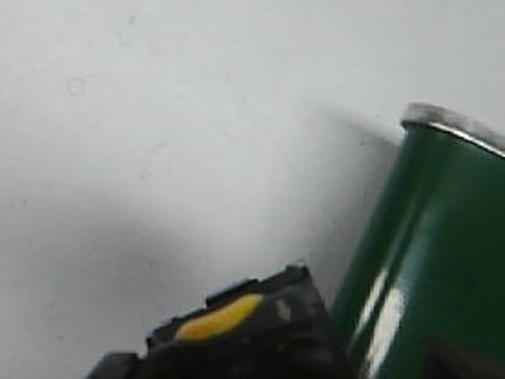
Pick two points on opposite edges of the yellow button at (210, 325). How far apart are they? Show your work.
Physical span ≈ 1.3 cm
Endpoints: (177, 340), (261, 302)
Span in the image = sqrt((261 - 177)^2 + (340 - 302)^2) = 92 px
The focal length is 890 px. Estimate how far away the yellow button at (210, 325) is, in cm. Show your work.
Depth = focal length * physical span / span in the image = 890 * 1.3 / 92 = 12.6 cm
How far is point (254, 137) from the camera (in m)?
0.277
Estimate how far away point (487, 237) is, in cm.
21.7
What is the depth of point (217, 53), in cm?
27.4
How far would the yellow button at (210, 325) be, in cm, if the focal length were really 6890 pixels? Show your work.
Depth = focal length * physical span / span in the image = 6890 * 1.3 / 92 = 97.4 cm
